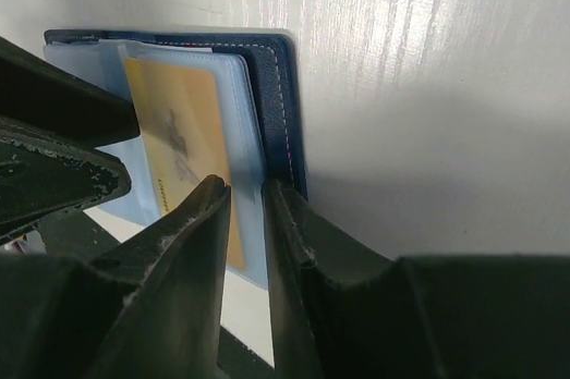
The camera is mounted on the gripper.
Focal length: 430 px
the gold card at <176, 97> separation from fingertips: 42 mm
